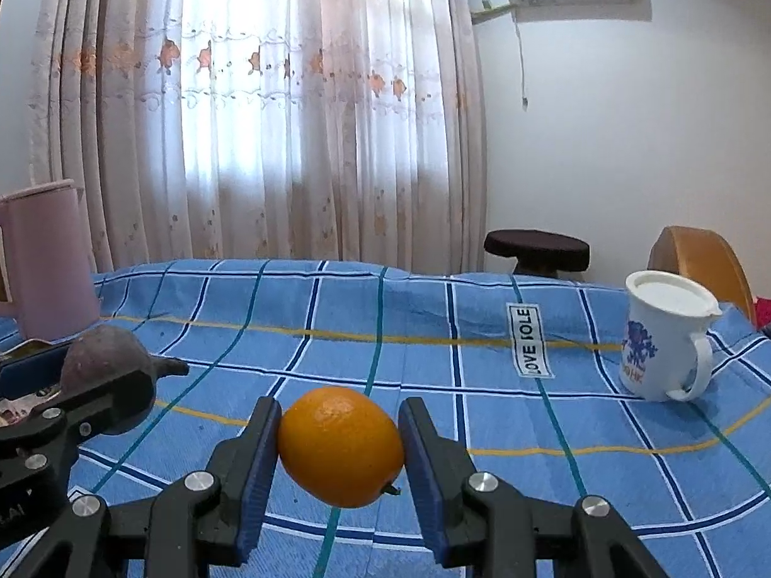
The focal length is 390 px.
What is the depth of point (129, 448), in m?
0.244
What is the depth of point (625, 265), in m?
1.849
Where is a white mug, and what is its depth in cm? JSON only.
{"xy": [664, 344], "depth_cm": 23.6}
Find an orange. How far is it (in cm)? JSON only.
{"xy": [342, 446], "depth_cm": 10.1}
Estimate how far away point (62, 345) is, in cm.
15.5
